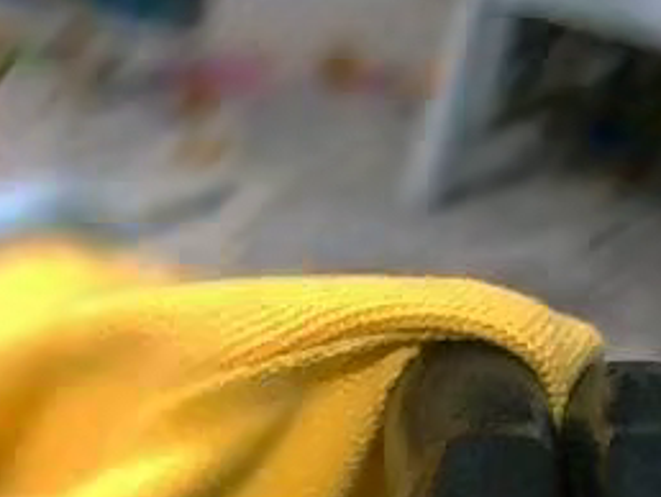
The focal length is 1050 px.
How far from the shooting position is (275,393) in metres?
0.09

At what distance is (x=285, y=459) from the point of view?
0.312 feet

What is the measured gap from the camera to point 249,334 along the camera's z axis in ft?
0.30

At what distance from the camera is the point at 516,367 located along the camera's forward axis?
83mm

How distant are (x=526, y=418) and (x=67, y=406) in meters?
0.05

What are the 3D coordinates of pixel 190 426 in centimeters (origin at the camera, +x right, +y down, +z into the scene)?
(-1.3, 1.6, 9.6)

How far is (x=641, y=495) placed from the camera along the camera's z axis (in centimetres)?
6.3

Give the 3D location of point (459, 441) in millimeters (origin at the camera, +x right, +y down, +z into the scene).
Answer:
(9, 14, 72)

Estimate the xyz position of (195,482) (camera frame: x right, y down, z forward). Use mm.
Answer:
(-12, 22, 96)

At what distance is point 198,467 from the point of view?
0.314 feet

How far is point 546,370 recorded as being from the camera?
0.08 m

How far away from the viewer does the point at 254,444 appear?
95 millimetres

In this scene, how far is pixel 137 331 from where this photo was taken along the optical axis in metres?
0.10
